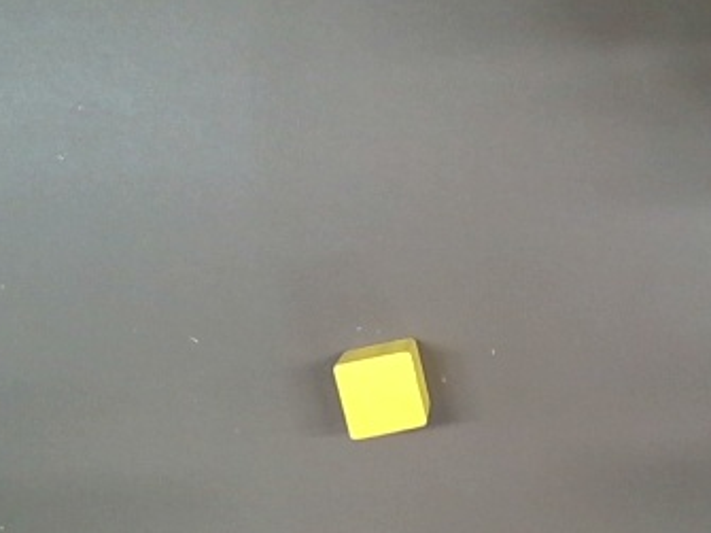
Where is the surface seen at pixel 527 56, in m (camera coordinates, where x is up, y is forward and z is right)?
(0.134, 0.524, 0.110)

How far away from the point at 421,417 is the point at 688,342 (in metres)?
0.189

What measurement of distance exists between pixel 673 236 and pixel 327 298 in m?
0.233

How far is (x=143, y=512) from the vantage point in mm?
590

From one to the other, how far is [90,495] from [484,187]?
34.6cm

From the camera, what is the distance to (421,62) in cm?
53.3

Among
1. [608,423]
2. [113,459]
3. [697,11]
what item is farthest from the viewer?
[113,459]

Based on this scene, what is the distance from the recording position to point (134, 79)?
56.0 centimetres

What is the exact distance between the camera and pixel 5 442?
23.54 inches

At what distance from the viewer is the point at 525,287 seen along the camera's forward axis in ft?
1.764

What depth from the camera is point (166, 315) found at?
0.573 meters

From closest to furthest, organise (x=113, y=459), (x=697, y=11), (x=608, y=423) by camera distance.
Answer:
(x=697, y=11)
(x=608, y=423)
(x=113, y=459)

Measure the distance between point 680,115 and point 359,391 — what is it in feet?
0.888

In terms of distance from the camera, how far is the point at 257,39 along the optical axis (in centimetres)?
54.6

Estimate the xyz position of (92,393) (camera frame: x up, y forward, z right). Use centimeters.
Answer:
(-8.8, 58.6, -17.6)

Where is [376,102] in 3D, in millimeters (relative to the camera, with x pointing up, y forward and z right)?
(104, 540, 15)

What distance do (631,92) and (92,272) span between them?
0.373 m

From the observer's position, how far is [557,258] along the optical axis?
53.3cm

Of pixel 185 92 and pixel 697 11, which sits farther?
pixel 185 92

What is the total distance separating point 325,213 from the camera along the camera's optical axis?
551 mm

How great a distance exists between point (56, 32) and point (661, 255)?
41.5 centimetres

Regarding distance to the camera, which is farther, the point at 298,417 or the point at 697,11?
the point at 298,417
